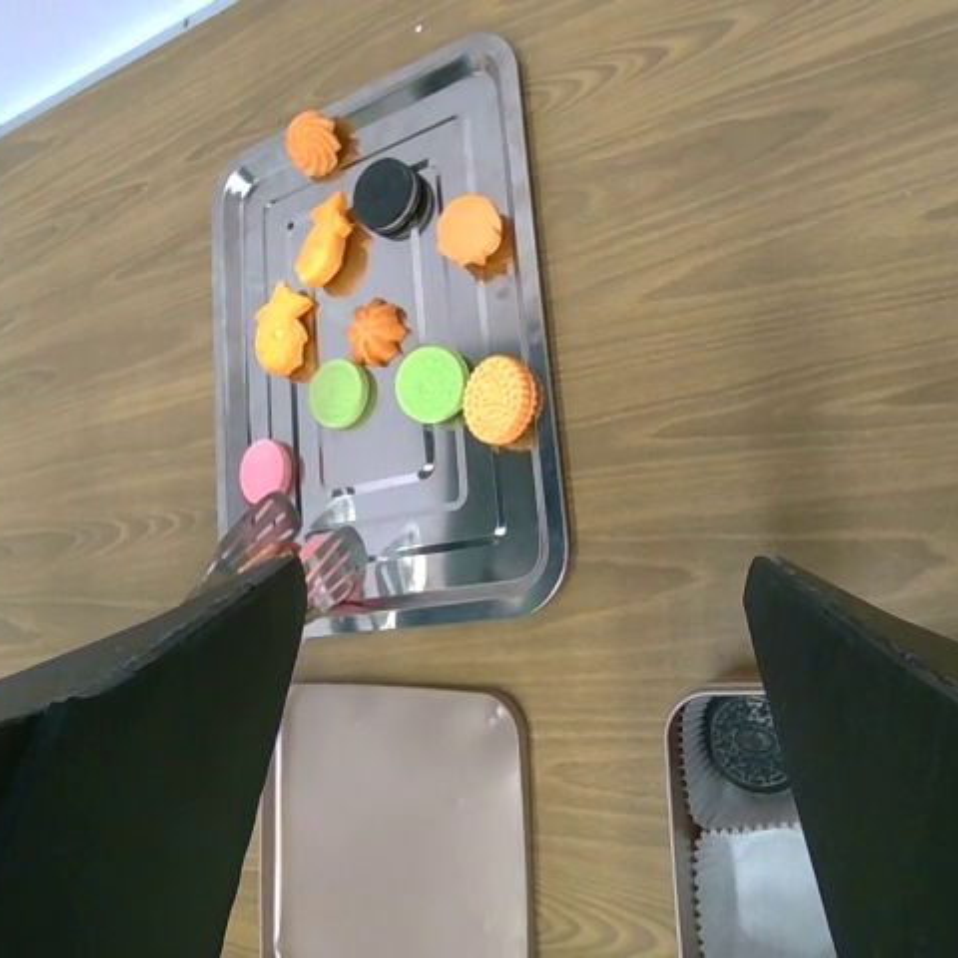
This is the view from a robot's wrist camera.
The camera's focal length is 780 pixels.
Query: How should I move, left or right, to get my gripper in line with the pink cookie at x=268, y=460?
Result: left
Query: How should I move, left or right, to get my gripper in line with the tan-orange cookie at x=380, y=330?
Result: left
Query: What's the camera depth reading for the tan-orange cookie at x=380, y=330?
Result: roughly 476 mm
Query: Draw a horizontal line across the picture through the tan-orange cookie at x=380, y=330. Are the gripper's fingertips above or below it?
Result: below
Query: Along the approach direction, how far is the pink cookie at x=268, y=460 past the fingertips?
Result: roughly 256 mm
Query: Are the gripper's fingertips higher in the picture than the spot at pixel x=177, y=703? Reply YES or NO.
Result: YES
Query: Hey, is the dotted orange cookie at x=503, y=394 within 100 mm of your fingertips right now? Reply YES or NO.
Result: NO
